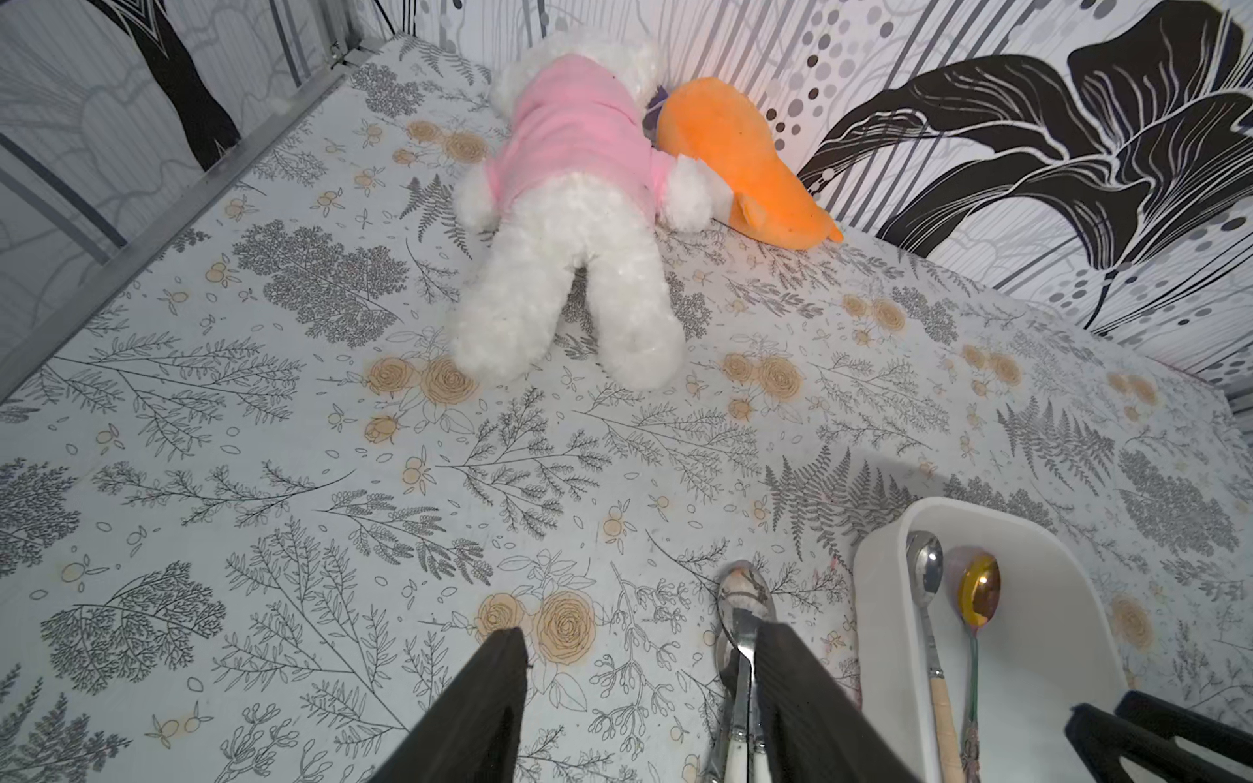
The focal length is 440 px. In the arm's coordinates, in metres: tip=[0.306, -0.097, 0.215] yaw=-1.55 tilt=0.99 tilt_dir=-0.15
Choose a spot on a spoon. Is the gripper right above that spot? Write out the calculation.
Spoon: pixel (981, 580)
Going straight down, the gripper lands at: (548, 648)
Offset right in the image ≈ 0.321 m
Offset up in the image ≈ 0.043 m
Image right, in the arm's axes = (cos(yaw), sin(yaw)) = (cos(-1.55), sin(-1.55)) = (0.021, -1.000)
Image up, in the arm's axes = (-sin(yaw), cos(yaw)) = (1.000, 0.021)
Move = offset right · image right + offset up · image up = 0.321 · (0.021, -1.000) + 0.043 · (1.000, 0.021) = (0.050, -0.320) m
New position = tip + move = (0.306, -0.097) + (0.050, -0.320) = (0.356, -0.417) m
Length of the move = √(0.050² + (-0.320)²) = 0.324 m
Lined up (within 0.02 m)? 0.324 ≥ 0.02, so no
